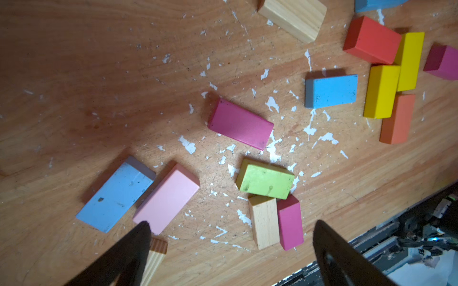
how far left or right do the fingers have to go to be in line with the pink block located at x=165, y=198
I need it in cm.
6.0 centimetres to the left.
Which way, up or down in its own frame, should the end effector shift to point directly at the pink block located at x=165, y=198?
Move the gripper down.
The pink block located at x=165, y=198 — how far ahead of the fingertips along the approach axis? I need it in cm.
I'd say 4.6 centimetres.
